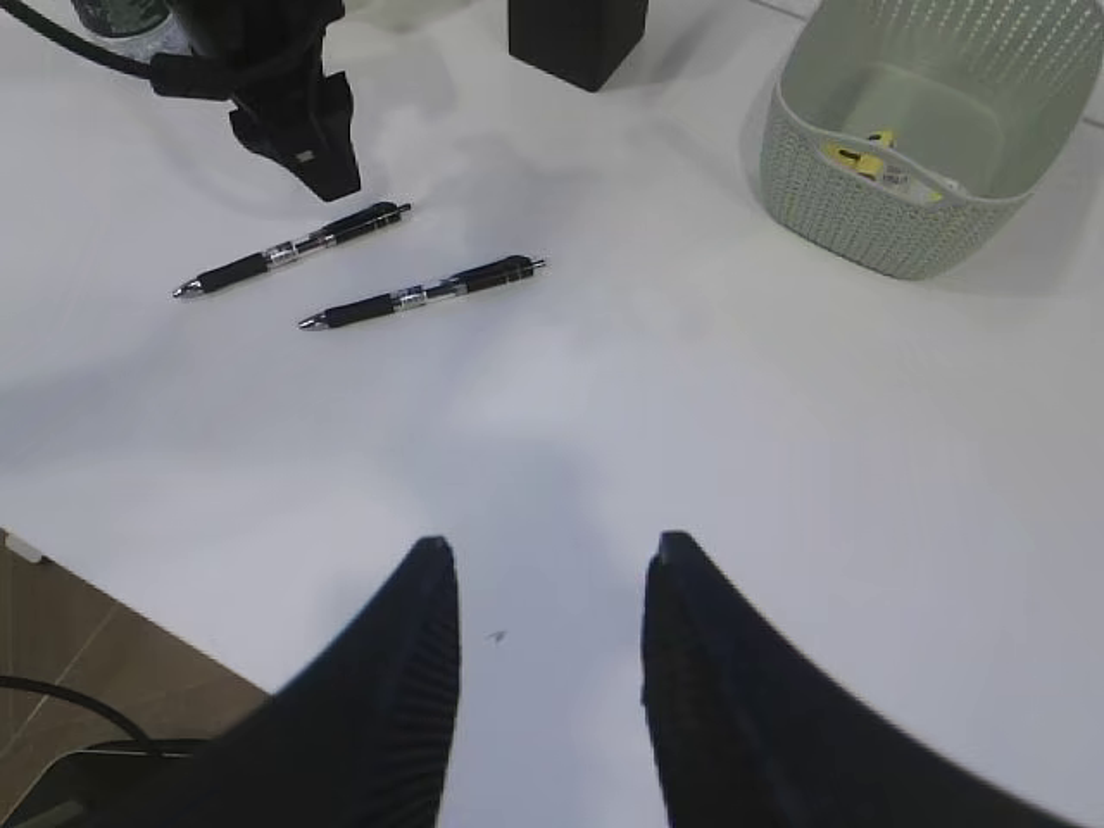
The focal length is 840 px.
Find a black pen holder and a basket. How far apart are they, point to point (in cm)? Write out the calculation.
Black pen holder: pixel (573, 38), depth ≈ 56.0 cm
Basket: pixel (922, 112), depth ≈ 58.4 cm
Gap across the image ≈ 24.2 cm
Depth gap = 58.4 − 56.0 = 2.4 cm
Total distance = √(gap across the image² + depth gap²) = √(24.2² + 2.4²) = 24.3 cm
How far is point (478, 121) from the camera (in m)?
0.573
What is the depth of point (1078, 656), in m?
0.407
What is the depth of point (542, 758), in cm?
38.2
